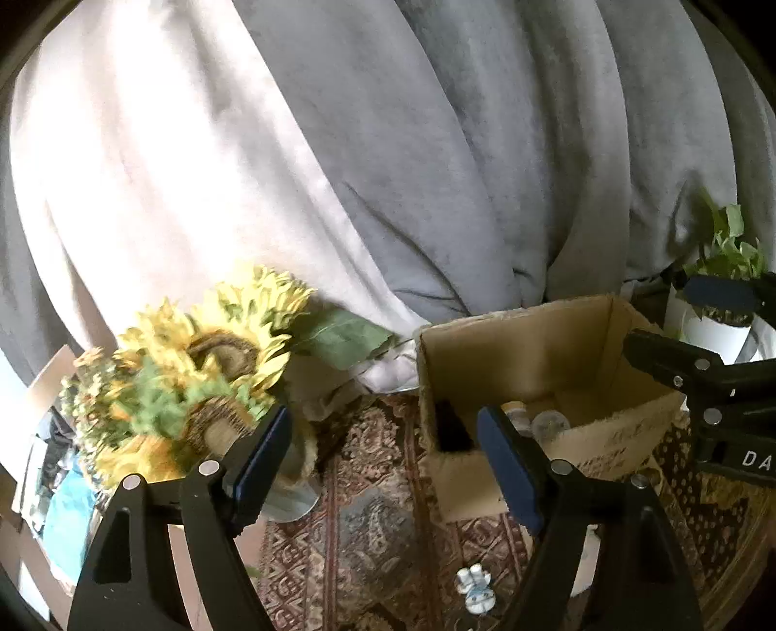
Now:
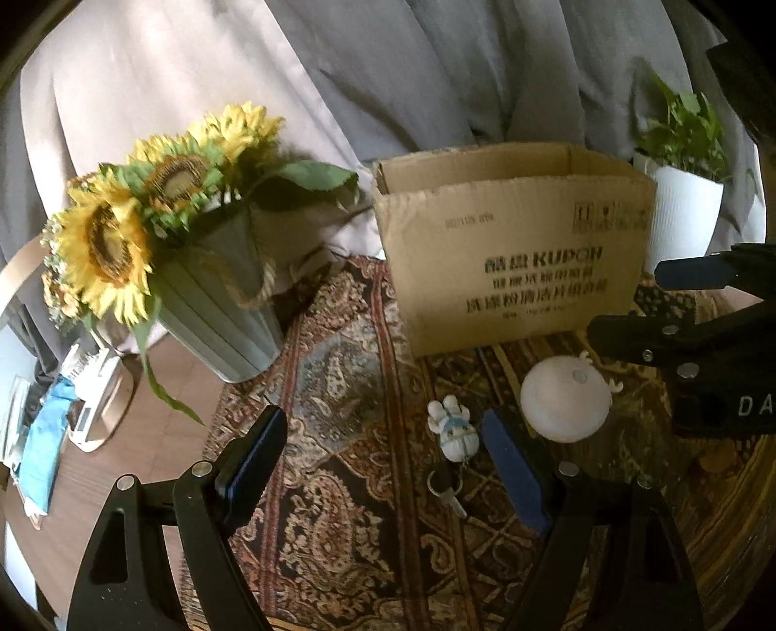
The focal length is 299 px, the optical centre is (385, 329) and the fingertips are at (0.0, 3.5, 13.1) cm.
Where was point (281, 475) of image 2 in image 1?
[335, 613]
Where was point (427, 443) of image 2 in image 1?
[455, 596]
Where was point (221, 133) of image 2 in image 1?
[244, 320]
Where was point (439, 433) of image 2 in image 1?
[465, 594]
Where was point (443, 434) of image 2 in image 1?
[468, 597]
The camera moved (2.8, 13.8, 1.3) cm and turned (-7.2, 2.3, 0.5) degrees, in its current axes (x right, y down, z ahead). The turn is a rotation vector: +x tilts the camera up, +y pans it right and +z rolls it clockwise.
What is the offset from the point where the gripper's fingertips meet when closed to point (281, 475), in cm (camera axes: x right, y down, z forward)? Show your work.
Same point in image 1: (335, 613)
Lens distortion: too large to triangulate
Estimated depth ≈ 20.7 cm
Right of the camera ≈ -8.2 cm
Down from the camera ≈ 11.7 cm
From the fingertips = (right, down, depth) − fingertips = (-8.2, 11.7, 20.7) − (0.0, 3.5, 13.1) = (-8.2, 8.2, 7.6) cm
Between the fingers? no
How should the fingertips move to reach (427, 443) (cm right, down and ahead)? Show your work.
Same point in image 1: (455, 596)
Lens distortion: too large to triangulate
Estimated depth ≈ 20.7 cm
Right of the camera ≈ 3.1 cm
Down from the camera ≈ 8.4 cm
From the fingertips = (right, down, depth) − fingertips = (3.1, 8.4, 20.7) − (0.0, 3.5, 13.1) = (3.1, 4.9, 7.6) cm
Between the fingers? no
